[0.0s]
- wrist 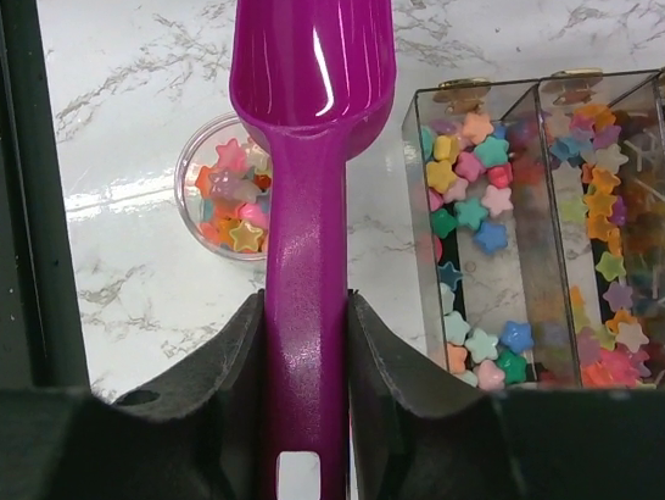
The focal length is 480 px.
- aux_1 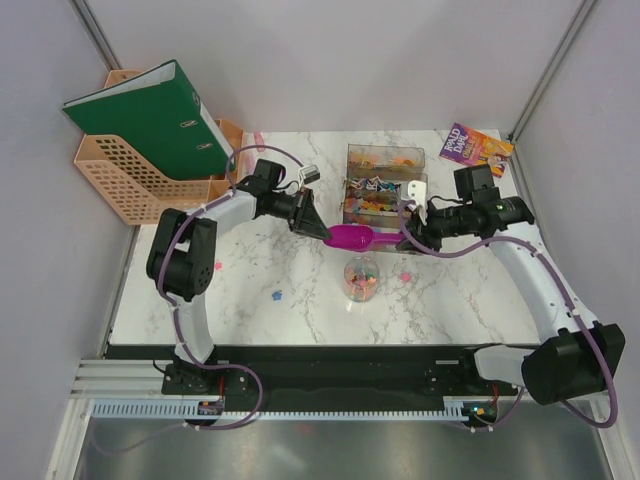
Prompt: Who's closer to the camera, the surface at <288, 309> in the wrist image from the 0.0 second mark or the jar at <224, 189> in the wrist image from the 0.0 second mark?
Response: Pretty sure it's the surface at <288, 309> in the wrist image from the 0.0 second mark.

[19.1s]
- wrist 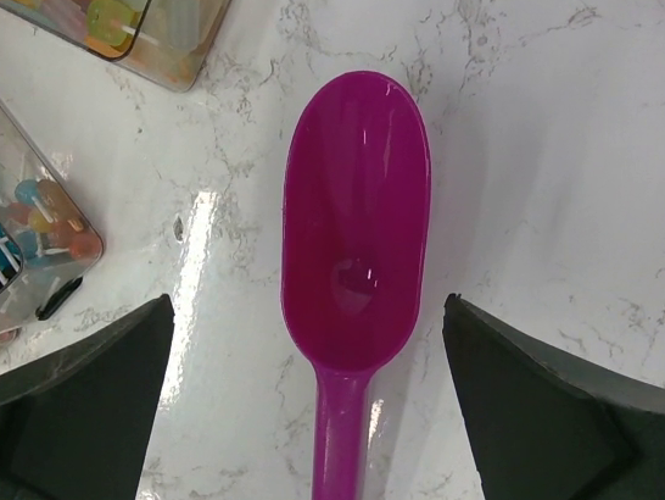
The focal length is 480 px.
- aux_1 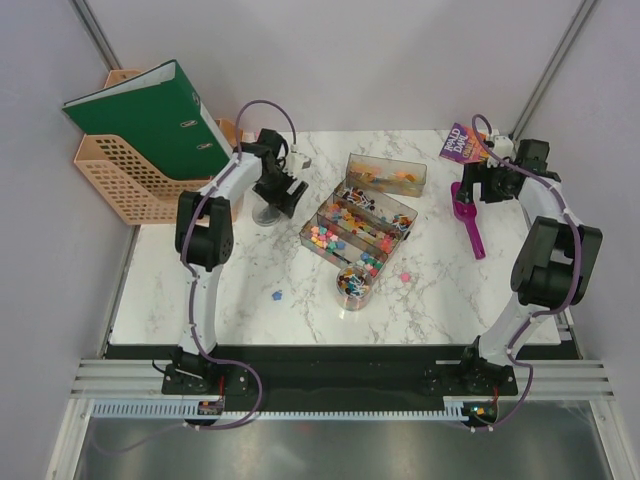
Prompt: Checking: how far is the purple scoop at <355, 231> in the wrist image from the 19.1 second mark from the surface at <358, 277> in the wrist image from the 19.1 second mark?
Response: About 1.0 in apart.

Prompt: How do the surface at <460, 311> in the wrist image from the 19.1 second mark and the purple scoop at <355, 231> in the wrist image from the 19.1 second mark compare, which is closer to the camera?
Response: Should be the surface at <460, 311> in the wrist image from the 19.1 second mark.

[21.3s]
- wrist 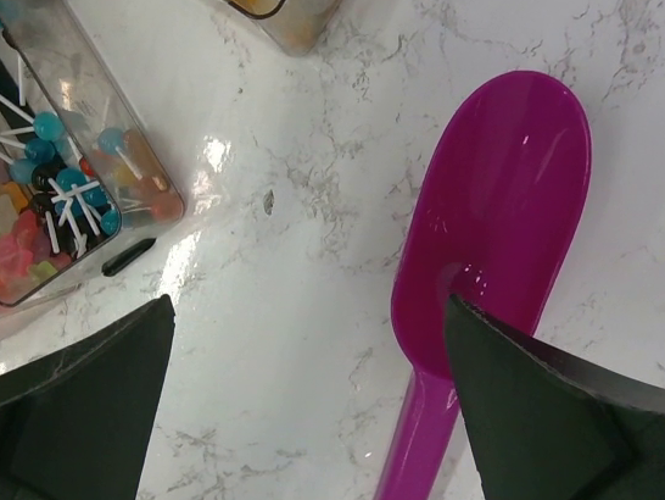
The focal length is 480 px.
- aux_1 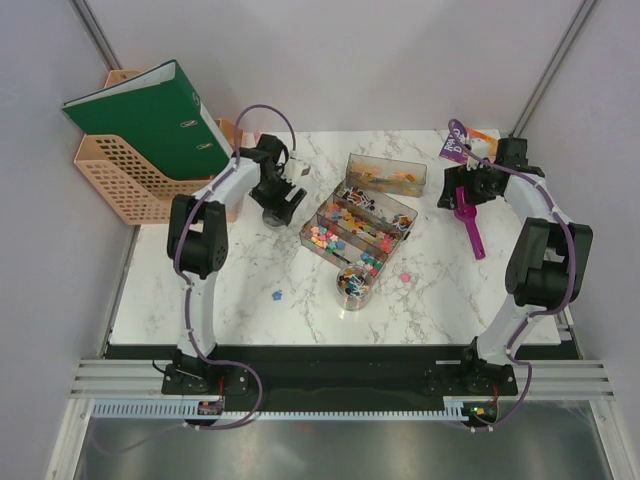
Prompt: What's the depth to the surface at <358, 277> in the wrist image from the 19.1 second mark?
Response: Roughly 8.8 in from the viewpoint.

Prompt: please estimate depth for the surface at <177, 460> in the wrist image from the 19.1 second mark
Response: Its depth is about 10.6 in.

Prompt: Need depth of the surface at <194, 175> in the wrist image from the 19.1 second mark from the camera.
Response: Roughly 9.8 in.

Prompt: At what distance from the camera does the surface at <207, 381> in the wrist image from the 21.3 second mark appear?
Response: Around 10.4 in.

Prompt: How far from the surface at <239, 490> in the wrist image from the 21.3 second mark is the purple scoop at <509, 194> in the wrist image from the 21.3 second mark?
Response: approx 8.6 in

